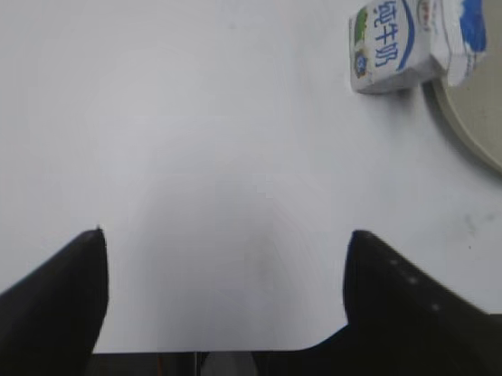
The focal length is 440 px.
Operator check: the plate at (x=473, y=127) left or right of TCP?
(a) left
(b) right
b
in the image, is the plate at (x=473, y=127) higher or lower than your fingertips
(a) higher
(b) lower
a
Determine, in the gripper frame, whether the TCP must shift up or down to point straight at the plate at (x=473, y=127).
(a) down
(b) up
a
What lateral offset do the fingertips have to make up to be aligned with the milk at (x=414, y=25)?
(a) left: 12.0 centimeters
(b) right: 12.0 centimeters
b
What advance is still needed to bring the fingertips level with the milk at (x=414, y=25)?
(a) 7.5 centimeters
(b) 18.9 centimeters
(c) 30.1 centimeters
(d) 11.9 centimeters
b
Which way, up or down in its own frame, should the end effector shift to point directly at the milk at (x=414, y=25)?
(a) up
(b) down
a
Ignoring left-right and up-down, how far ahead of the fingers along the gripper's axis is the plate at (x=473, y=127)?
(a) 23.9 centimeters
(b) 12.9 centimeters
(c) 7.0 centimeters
a
